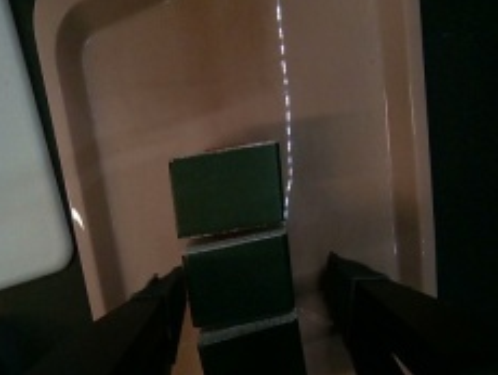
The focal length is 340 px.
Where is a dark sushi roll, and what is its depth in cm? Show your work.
Position in the image: (239, 287)
Endpoints: (189, 290), (289, 271)
Size in the image = sqrt((289 - 189)^2 + (290 - 271)^2) = 102 px
Real size: about 3.7 cm
Depth = focal length * real size / size in the image = 340 * 3.7 / 102 = 12.3 cm
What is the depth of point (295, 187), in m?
0.16
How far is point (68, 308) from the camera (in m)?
0.16
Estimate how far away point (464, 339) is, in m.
0.08
